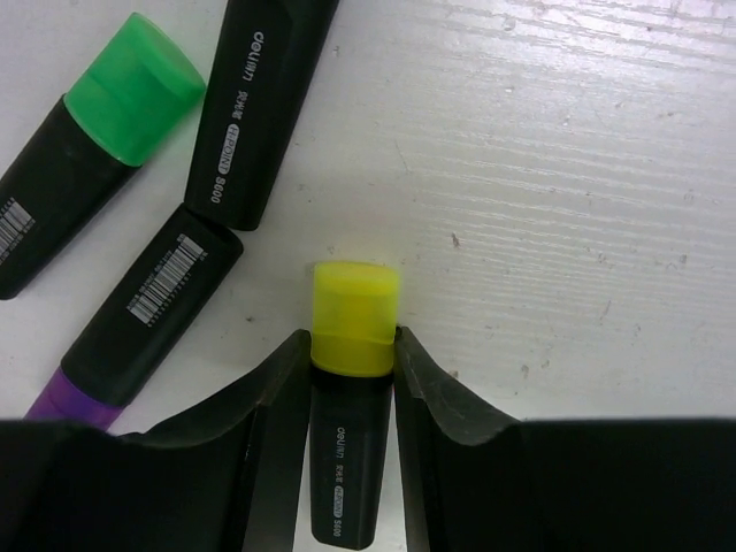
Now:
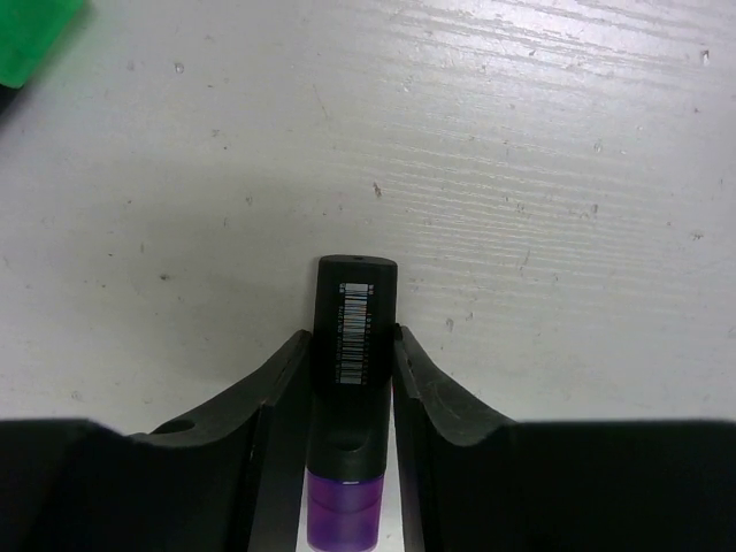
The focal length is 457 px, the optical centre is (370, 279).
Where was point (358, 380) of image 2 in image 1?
moved
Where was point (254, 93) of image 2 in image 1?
[338, 150]
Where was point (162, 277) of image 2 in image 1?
[248, 319]
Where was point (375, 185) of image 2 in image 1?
[453, 236]
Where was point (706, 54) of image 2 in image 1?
out of view
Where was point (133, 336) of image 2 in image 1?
[221, 372]
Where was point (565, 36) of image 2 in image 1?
[655, 86]
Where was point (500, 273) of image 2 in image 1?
[579, 322]
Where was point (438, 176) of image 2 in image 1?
[517, 227]
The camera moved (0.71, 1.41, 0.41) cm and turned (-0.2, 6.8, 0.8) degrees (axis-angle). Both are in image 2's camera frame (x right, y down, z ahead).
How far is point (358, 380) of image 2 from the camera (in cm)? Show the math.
In image 1: it moved, so can't triangulate
Depth ≈ 13.5 cm
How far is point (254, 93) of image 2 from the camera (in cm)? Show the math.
In image 1: (338, 150)
Lens distortion: small
Corrected for the turn = (338, 150) rotated by (0.2, -6.8, -0.8) degrees = (281, 147)
Parallax in y = 147 - 93 = 54 px
Pixels from centre = 147 - 279 = -132 px
Depth = (focal length * move down - pixels from centre * move ahead) / parallax = (457 * 1.41 - (-132) * 0.41) / 54 = (644.37 - (-54.12)) / 54 = 698.49 / 54 = 12.9 cm
